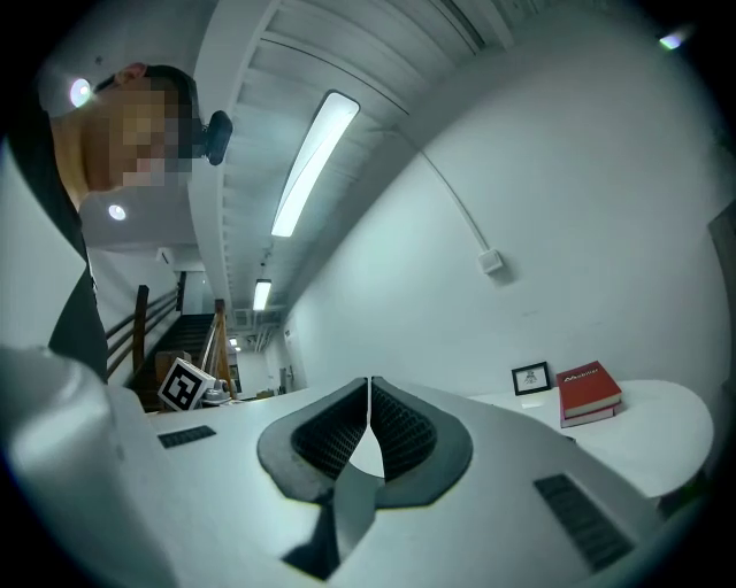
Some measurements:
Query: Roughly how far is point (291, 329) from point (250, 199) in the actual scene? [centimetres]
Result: ~245.0 centimetres
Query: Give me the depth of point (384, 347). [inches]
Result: ~48.3 inches
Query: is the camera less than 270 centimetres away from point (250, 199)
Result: yes
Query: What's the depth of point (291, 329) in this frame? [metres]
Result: ~3.157 metres
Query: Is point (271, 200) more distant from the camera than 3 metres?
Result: no
